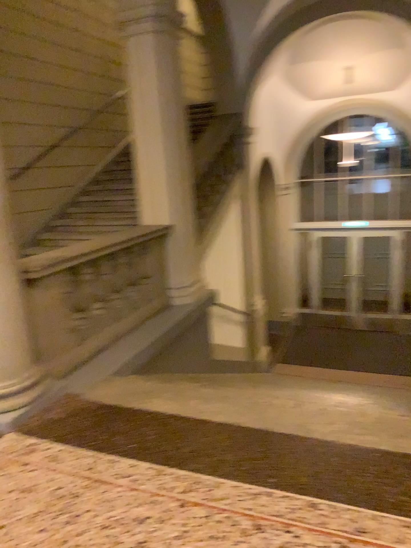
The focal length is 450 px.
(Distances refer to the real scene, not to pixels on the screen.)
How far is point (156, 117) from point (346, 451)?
3.61 metres

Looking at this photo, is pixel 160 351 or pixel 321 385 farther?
pixel 160 351

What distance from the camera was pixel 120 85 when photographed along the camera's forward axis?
15.2 ft

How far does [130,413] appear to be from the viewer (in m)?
2.79

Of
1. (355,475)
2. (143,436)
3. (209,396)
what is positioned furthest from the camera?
(209,396)

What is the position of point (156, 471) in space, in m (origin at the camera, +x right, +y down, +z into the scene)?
(-0.24, 1.00, 2.24)

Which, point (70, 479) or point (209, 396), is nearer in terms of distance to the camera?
point (70, 479)

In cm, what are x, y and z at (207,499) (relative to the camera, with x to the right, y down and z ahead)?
(1, 104, 204)

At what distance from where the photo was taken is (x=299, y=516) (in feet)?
6.28

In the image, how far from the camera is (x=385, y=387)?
118 inches

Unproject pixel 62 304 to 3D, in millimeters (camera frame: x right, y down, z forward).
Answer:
(-1109, 280, 3533)

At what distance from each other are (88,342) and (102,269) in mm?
686

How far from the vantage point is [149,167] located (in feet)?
15.5

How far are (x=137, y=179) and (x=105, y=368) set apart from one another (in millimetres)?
2121

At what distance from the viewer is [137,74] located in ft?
14.9

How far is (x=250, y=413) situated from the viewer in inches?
106

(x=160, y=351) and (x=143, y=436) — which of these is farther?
(x=160, y=351)

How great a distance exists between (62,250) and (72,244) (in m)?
0.21

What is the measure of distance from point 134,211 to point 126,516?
11.1 feet

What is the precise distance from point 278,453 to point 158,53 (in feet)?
12.9

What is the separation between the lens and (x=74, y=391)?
3.13 m

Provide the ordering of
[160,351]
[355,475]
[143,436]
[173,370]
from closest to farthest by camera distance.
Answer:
[355,475], [143,436], [173,370], [160,351]

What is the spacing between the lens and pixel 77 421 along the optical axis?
273cm
